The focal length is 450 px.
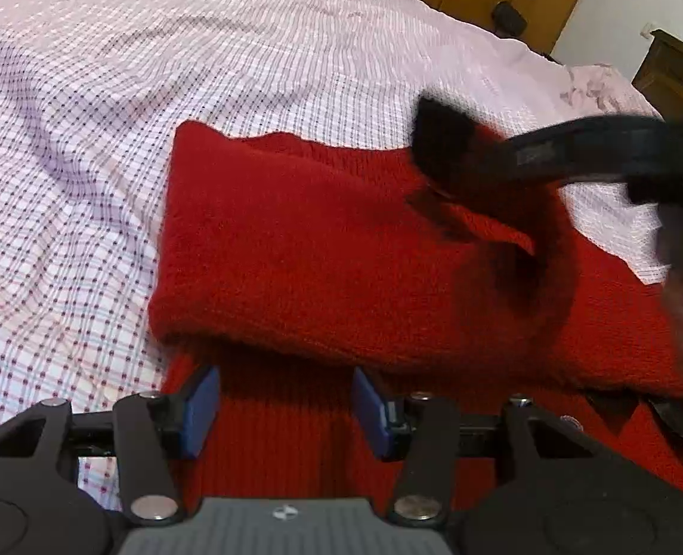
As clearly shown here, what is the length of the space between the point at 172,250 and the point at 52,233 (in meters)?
0.071

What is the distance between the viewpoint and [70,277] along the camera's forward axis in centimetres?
17.7

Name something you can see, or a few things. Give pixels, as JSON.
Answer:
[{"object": "red knitted garment", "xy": [348, 267]}]

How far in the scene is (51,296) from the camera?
16.7 centimetres

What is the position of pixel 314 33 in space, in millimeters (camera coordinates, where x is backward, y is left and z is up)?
(-544, 29, 329)

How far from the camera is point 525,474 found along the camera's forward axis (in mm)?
69

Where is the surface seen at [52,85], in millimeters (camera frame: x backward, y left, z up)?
(-228, 184, 127)

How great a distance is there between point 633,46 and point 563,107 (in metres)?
1.641

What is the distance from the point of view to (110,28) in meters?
0.352

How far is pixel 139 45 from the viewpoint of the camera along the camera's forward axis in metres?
0.344

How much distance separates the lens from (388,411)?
11.0 cm

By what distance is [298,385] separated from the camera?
18.3 centimetres

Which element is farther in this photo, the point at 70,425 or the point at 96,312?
the point at 96,312

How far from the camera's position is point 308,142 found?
317 millimetres

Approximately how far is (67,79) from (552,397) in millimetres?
366

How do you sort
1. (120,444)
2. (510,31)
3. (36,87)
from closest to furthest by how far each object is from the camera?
(120,444) → (36,87) → (510,31)

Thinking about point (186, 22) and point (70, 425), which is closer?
point (70, 425)

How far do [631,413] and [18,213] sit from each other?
15.94 inches
